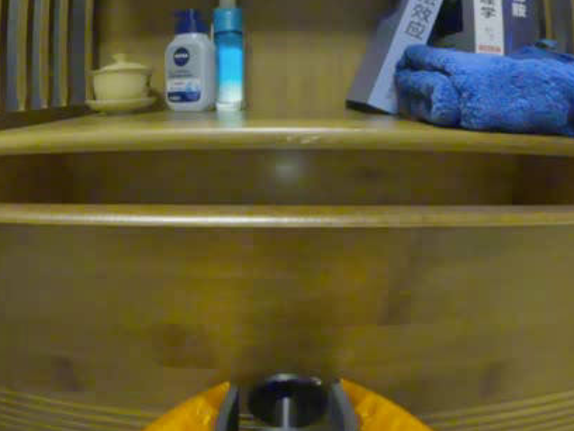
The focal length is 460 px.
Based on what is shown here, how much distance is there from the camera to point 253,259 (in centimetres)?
14.7

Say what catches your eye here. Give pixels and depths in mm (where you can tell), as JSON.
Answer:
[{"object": "dark round drawer knob", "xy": [286, 399]}, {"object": "countertop", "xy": [277, 133], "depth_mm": 264}, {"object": "folded blue towel", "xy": [521, 89], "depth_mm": 257}, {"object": "small lidded cup", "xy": [123, 80], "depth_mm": 495}, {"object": "blue pump bottle", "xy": [228, 50], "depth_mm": 522}]

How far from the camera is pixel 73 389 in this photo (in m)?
0.16

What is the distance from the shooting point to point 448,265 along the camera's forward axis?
148 millimetres

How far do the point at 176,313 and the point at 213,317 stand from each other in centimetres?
1.3

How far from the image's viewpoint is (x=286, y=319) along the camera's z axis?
0.15 meters

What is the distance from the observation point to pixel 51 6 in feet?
1.38

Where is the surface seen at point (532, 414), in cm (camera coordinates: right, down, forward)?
(11.1, 10.3, 16.8)

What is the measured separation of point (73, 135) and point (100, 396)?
7.48 inches

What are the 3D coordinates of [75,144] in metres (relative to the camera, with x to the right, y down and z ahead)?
(-0.134, -0.052, 0.267)

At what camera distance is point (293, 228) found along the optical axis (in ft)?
0.47

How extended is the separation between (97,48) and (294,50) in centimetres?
27.9

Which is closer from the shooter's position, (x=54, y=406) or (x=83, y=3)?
(x=54, y=406)

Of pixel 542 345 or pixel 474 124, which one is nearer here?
pixel 542 345

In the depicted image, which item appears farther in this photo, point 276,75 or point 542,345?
point 276,75

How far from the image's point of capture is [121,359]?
0.518 feet

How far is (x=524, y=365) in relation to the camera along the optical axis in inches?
6.33
